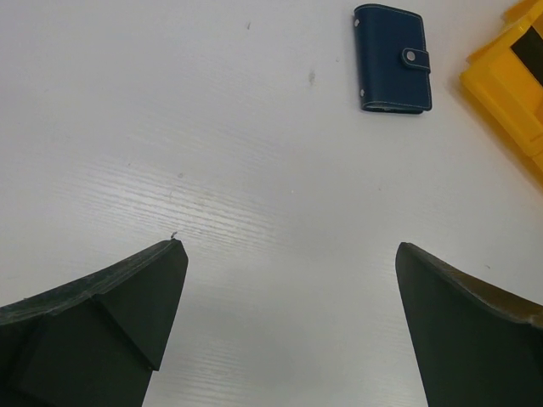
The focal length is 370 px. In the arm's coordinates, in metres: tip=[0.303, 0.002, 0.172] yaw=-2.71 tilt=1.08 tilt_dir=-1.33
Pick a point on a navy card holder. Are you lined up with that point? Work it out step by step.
Navy card holder: at (394, 63)
Where the gripper would land if lowered vertically: (233, 256)
Gap right in the picture ~ 0.149 m
Gap up in the picture ~ 0.189 m
Picture right, in the arm's axes = (cos(yaw), sin(yaw)) = (cos(-2.71), sin(-2.71)) = (-0.908, -0.418)
Picture up, in the arm's axes = (-sin(yaw), cos(yaw)) = (0.418, -0.908)
Move = gap right * picture right + gap up * picture up = 0.149 * (-0.908, -0.418) + 0.189 * (0.418, -0.908) = (-0.056, -0.234) m
New position = tip + move = (0.303, 0.002) + (-0.056, -0.234) = (0.247, -0.232) m
Length of the move = sqrt((-0.056)**2 + (-0.234)**2) = 0.241 m
Lined up (within 0.02 m)? 0.241 >= 0.02, so no
